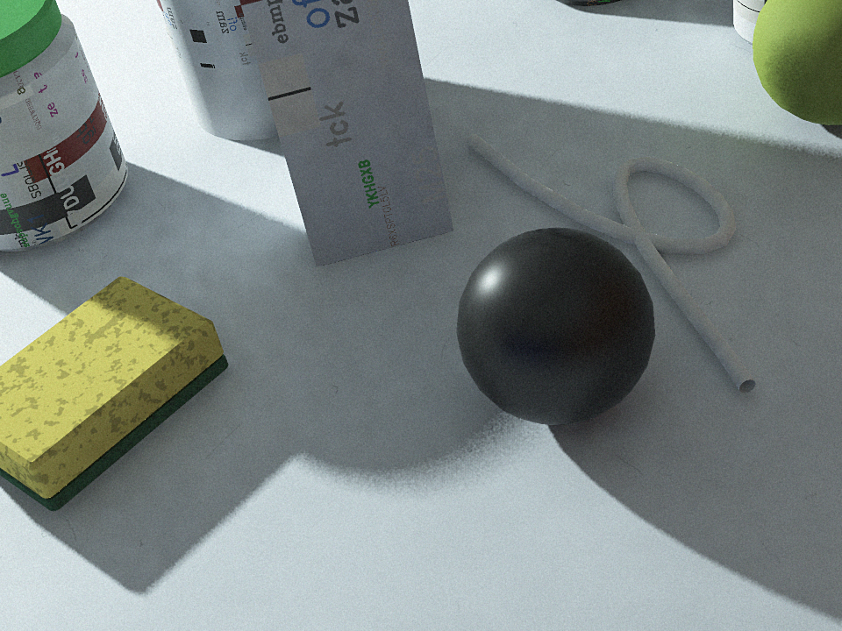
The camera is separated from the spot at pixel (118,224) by 60.4 centimetres.
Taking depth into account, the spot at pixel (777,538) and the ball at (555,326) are 9.4 centimetres apart.
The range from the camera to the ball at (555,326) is 42.1 centimetres.
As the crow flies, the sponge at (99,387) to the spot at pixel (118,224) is 13.9 centimetres.
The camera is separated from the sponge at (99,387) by 48.4 centimetres.
